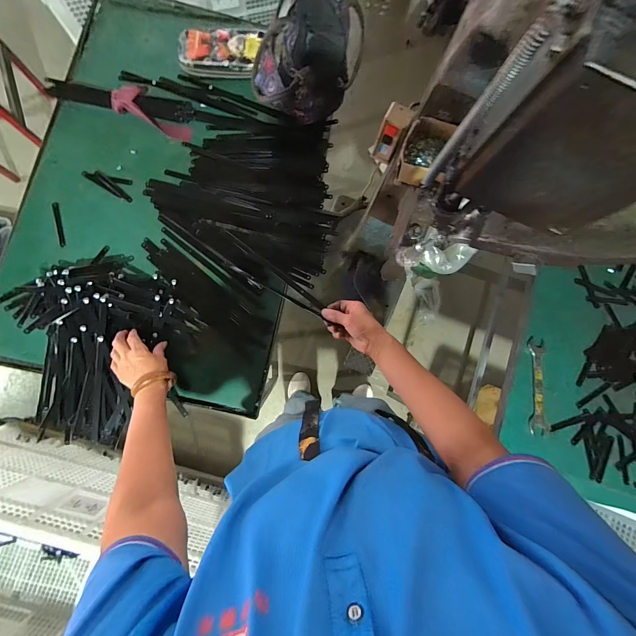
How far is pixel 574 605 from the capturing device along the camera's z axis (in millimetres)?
188

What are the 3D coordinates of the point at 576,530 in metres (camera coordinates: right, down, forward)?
(0.221, 0.181, 0.258)

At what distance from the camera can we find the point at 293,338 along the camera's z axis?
1.48 meters

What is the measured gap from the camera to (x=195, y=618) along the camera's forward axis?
0.696ft

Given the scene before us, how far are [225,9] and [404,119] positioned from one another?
1123mm

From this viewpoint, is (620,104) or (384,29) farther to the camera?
(384,29)

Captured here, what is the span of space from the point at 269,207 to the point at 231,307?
25.6cm

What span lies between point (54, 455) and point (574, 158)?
1679 millimetres

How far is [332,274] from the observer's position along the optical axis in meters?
1.46

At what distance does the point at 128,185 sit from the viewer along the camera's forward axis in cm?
72.0

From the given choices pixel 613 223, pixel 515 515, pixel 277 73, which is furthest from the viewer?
pixel 277 73

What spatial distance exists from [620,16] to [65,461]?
64.47 inches

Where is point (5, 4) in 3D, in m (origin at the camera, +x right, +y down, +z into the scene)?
(-1.630, -1.635, 1.574)

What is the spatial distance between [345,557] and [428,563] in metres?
0.06

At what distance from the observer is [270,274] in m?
0.71

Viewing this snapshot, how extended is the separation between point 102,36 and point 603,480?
1.56 m

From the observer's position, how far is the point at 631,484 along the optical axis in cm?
65.0

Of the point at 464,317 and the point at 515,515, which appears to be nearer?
the point at 515,515

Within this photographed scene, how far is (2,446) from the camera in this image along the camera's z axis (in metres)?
1.15

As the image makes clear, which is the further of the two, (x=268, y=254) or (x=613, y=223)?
(x=268, y=254)

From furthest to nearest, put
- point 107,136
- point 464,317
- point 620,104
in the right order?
point 464,317 > point 107,136 > point 620,104

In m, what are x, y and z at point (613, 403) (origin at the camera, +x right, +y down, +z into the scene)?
(0.650, 0.188, 0.664)

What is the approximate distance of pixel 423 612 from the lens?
0.20 meters
